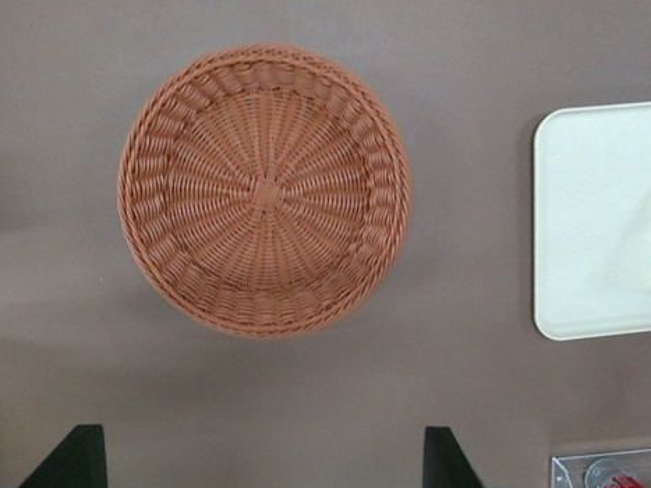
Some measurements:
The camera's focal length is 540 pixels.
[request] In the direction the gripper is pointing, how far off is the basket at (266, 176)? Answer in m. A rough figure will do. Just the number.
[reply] 0.43
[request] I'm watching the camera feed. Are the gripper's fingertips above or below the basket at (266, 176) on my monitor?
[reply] below
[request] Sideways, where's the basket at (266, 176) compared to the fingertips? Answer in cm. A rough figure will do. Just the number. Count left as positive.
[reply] 3
